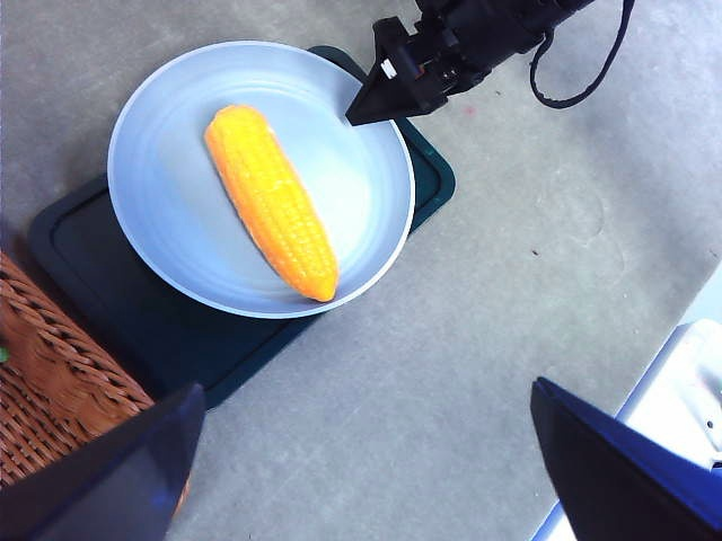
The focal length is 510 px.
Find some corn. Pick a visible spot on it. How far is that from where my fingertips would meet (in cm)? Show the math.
Where the fingertips would meet: at (373, 394), depth ≈ 12.3 cm
Corn: at (272, 200), depth ≈ 32.5 cm
Forward = object depth − fingertip depth = 32.5 − 12.3 = 20.2 cm
Right of the fingertips ≈ -6.3 cm
Down from the fingertips ≈ -7.5 cm
Straight-line distance = √(forward² + right² + down²) = √(20.2² + (-6.3)² + (-7.5)²) = 22.4 cm
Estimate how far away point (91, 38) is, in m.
0.379
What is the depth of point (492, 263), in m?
0.408
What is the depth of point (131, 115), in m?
0.337
